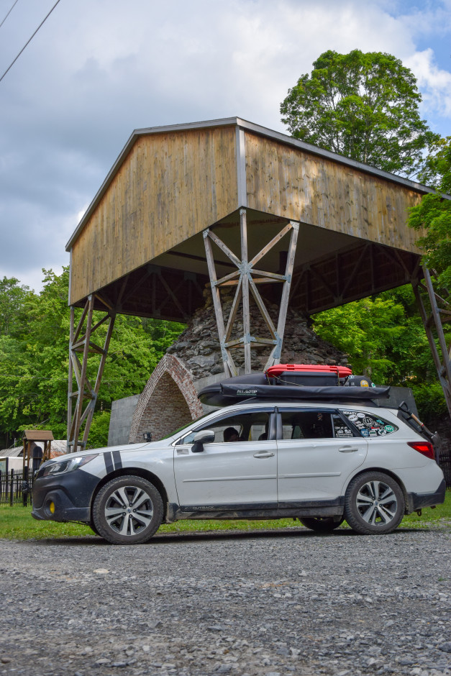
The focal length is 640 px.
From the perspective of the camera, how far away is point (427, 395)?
27.5 meters

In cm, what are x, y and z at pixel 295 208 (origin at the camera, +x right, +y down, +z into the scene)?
(176, -324, 1603)

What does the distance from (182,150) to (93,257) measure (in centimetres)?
608

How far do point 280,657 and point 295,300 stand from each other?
2384 cm

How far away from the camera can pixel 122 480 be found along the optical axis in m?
7.27

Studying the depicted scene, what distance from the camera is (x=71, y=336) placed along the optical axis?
78.6 ft

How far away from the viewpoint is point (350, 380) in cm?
855

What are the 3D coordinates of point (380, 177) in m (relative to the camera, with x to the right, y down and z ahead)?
(4.38, -4.51, 18.12)

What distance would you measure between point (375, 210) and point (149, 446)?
40.6 feet

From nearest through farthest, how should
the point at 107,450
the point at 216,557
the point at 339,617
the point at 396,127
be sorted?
the point at 339,617
the point at 216,557
the point at 107,450
the point at 396,127

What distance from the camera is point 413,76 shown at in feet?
108

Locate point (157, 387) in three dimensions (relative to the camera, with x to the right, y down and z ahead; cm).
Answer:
(-233, 172, 2217)

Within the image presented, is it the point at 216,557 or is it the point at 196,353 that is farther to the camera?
the point at 196,353

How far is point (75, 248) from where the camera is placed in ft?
78.2

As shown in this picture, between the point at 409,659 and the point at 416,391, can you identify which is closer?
the point at 409,659

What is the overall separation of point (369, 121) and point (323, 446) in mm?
27112

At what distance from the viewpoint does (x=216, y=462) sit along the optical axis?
7.57m

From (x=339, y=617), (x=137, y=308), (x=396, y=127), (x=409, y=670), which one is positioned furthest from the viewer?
(x=396, y=127)

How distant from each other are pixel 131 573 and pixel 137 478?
2339 millimetres

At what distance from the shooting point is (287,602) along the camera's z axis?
12.7 ft

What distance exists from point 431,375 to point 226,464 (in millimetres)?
23161

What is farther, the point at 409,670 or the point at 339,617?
the point at 339,617

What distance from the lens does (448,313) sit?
63.8 feet
